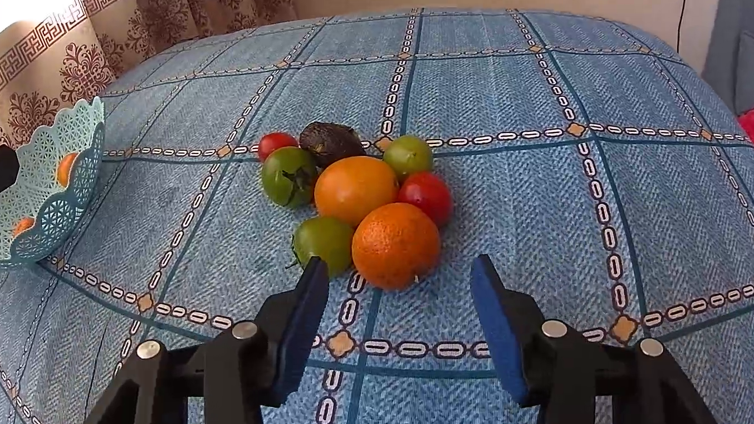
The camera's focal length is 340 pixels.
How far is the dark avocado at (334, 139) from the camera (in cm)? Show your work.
Physical size ≈ 3.0 cm
Endpoints: (305, 150), (355, 133)
Size in the image = √((355 − 305)² + (150 − 133)²) = 53 px
Depth = focal length × physical size / size in the image = 340 × 3.0 / 53 = 19.2 cm
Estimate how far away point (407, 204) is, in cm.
14.8
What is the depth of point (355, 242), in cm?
14.6
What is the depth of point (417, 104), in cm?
24.9
